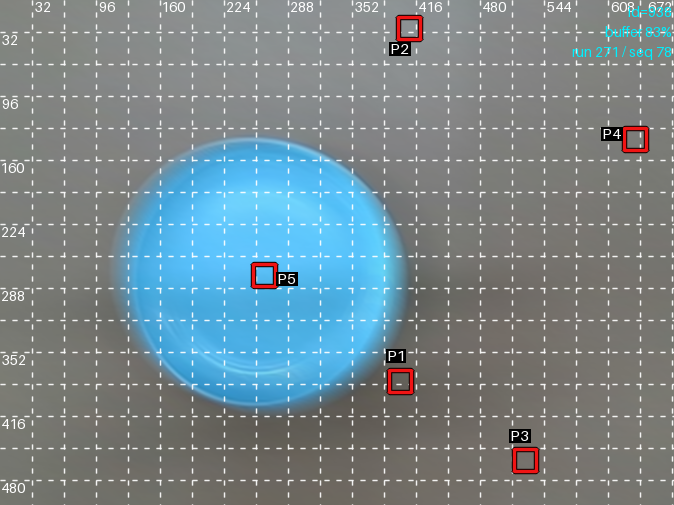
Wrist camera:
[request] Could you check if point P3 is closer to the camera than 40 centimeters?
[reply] No
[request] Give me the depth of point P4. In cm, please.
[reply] I'd estimate 54.2 centimeters.
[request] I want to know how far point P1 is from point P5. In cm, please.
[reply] Straight line: 13.4 centimeters.
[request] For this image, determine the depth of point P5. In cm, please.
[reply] Maybe 54.7 centimeters.
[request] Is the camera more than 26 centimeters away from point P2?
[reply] Yes
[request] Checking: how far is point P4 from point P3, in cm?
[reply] It's about 26.3 centimeters.
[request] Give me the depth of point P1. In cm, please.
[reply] Roughly 56.8 centimeters from the viewpoint.
